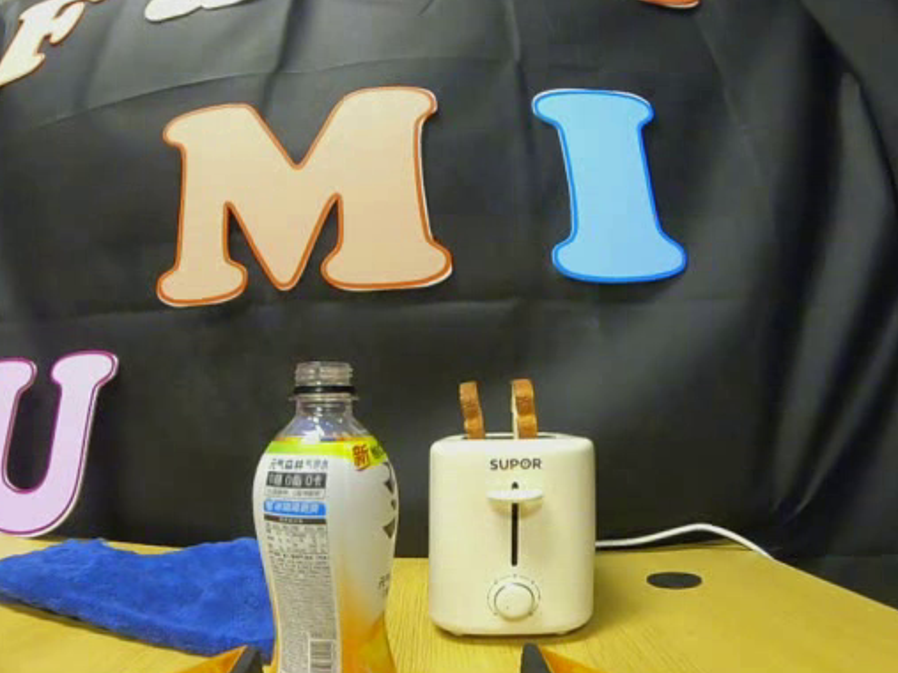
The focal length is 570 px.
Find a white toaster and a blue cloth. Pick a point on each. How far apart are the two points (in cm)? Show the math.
White toaster: at (514, 484), depth: about 41.8 cm
Blue cloth: at (176, 599), depth: about 41.6 cm
Difference in the image plane: about 29.1 cm
Depth difference = 41.8 - 41.6 = 0.2 cm
Distance = sqrt(difference in the image plane^2 + depth difference^2) = sqrt(29.1^2 + 0.2^2) = 29.1 cm
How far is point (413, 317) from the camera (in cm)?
68.9
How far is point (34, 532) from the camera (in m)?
0.697
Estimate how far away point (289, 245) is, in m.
0.691
